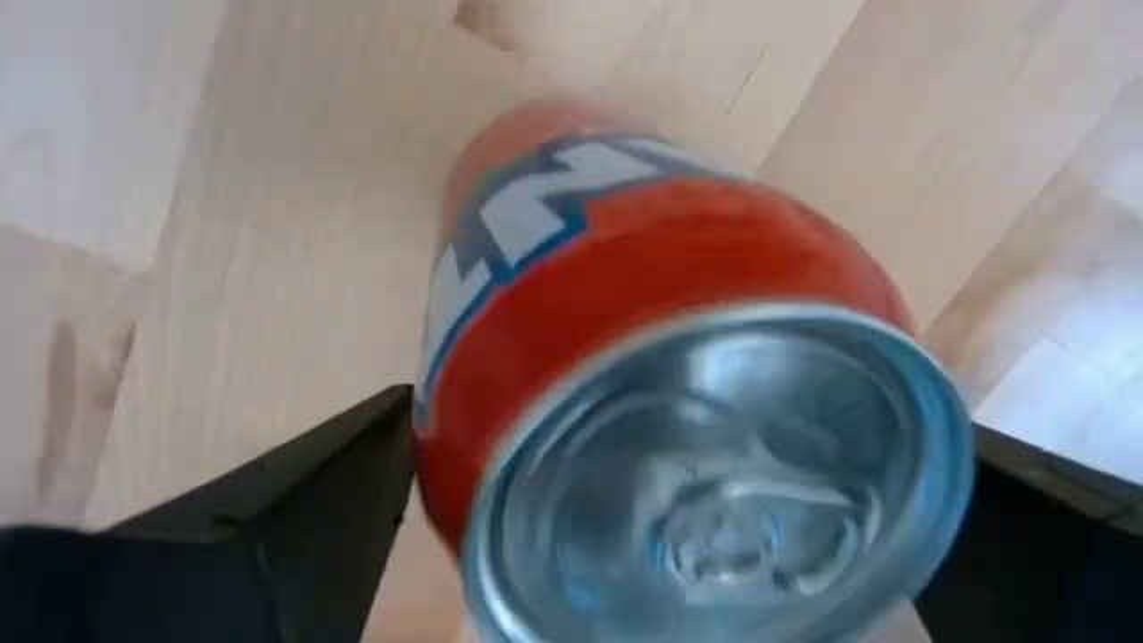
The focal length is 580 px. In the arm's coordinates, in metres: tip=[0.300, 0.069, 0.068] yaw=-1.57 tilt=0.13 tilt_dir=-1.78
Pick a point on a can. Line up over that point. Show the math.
Can: at (692, 420)
Where the gripper would land: (628, 420)
Offset right in the image ≈ -0.001 m
Offset up in the image ≈ 0.022 m
Image right, in the arm's axes = (cos(yaw), sin(yaw)) = (cos(-1.57), sin(-1.57)) = (0.001, -1.000)
Image up, in the arm's axes = (-sin(yaw), cos(yaw)) = (1.000, 0.001)
Move = offset right · image right + offset up · image up = -0.001 · (0.001, -1.000) + 0.022 · (1.000, 0.001) = (0.022, 0.001) m
Goal = tip + move = (0.300, 0.069) + (0.022, 0.001) = (0.322, 0.070) m
Length of the move = √(0.022² + 0.001²) = 0.022 m
Lined up already (within 0.02 m)? 0.022 ≥ 0.02, so no
